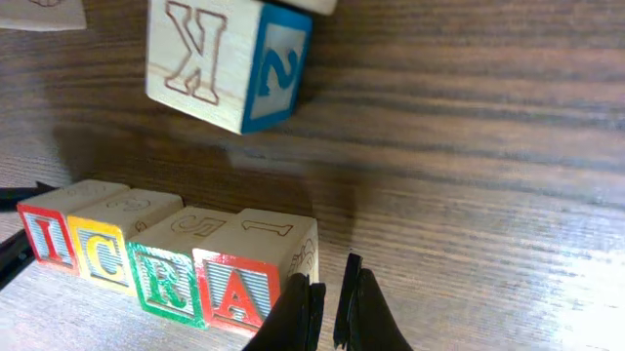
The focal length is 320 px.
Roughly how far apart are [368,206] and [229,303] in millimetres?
53

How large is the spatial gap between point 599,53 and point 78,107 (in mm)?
184

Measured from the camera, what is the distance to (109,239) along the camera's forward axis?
11.3cm

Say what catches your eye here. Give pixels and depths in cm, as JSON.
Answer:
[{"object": "block", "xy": [239, 291], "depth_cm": 9.4}]

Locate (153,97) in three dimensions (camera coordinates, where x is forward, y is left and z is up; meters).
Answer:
(0.084, 0.042, 0.021)

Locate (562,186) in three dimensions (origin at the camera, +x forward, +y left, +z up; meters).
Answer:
(0.081, -0.066, -0.003)

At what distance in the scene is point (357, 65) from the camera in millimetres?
91

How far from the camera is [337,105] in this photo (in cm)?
9.7

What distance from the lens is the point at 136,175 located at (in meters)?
0.141

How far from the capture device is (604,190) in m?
0.078

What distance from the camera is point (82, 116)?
14.3 centimetres

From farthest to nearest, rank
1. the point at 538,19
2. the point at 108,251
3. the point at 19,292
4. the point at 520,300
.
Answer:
1. the point at 19,292
2. the point at 108,251
3. the point at 520,300
4. the point at 538,19

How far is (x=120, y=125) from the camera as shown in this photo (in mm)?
135

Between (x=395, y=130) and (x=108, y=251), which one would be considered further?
(x=108, y=251)

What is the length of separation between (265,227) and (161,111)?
6.3 centimetres

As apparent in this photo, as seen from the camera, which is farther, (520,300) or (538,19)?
(520,300)

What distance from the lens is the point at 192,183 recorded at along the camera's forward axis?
0.130 m

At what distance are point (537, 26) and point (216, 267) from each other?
105 millimetres
